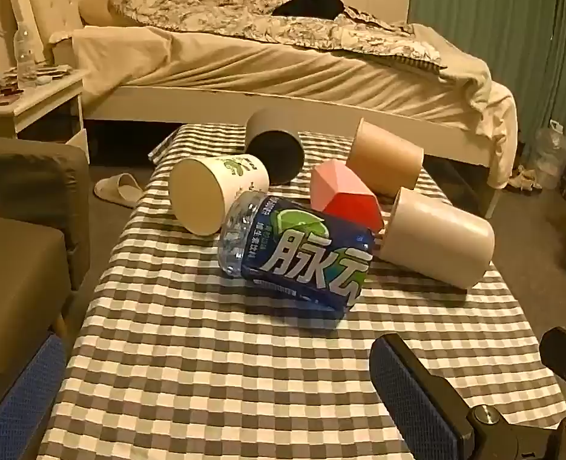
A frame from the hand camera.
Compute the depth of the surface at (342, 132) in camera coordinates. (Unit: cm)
134.4 centimeters
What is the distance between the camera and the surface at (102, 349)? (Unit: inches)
8.6 inches
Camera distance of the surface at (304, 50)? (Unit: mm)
1237 millimeters
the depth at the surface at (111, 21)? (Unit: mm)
1330 millimeters
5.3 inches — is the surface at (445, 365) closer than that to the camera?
nope
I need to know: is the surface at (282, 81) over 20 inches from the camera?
yep
